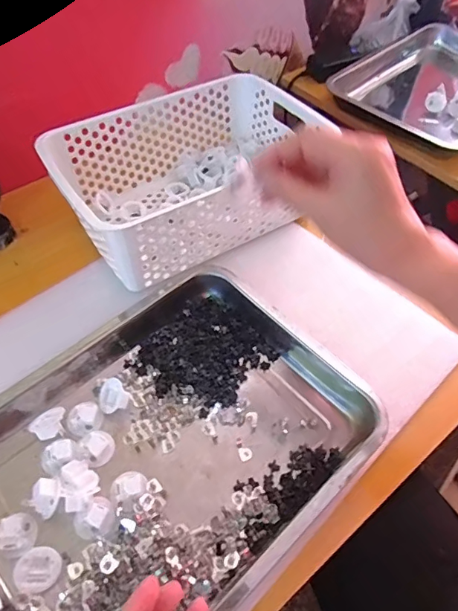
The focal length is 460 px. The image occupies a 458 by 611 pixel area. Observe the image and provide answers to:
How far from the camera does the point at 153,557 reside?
15.27 inches

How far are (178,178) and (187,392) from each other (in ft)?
1.157

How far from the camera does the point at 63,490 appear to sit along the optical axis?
407 mm

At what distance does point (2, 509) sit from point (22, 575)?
70 millimetres

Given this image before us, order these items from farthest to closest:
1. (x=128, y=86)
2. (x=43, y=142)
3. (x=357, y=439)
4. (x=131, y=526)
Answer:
(x=128, y=86), (x=43, y=142), (x=357, y=439), (x=131, y=526)

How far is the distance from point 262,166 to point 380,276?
12.1cm

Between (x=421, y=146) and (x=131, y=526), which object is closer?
(x=131, y=526)

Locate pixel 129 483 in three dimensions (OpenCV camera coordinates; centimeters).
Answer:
(-9.1, 16.3, 41.9)

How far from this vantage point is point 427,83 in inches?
38.44

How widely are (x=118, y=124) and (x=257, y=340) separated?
0.348 meters

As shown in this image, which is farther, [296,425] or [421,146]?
[421,146]

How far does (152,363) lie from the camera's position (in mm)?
500

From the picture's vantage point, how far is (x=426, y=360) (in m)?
0.510

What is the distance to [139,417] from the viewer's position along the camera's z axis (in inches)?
18.50

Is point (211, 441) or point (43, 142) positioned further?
point (43, 142)

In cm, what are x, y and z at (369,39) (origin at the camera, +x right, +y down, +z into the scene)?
(28.7, -54.3, 93.1)

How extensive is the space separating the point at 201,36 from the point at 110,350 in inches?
20.55

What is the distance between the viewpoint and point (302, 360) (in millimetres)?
490

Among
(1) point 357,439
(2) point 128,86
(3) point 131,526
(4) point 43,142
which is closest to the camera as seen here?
(3) point 131,526

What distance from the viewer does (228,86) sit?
669 millimetres

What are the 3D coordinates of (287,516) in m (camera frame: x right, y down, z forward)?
(0.052, 0.189, 0.410)

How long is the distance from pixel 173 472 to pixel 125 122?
45.2 cm

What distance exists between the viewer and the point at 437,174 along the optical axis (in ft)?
2.404
